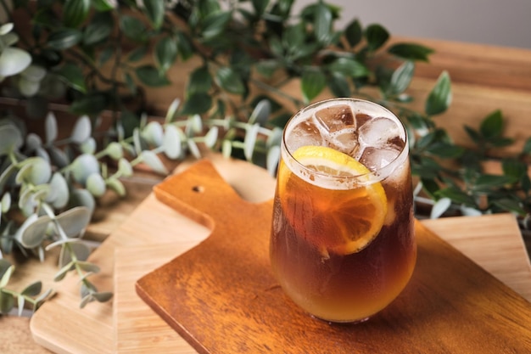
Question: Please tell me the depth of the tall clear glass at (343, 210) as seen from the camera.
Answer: About 0.650 metres

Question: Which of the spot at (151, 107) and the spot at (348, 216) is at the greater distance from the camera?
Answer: The spot at (151, 107)

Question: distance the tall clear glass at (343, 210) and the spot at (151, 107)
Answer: About 0.353 metres

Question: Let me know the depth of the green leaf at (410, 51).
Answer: About 0.934 metres

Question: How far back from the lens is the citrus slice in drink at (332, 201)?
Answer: About 0.649 metres

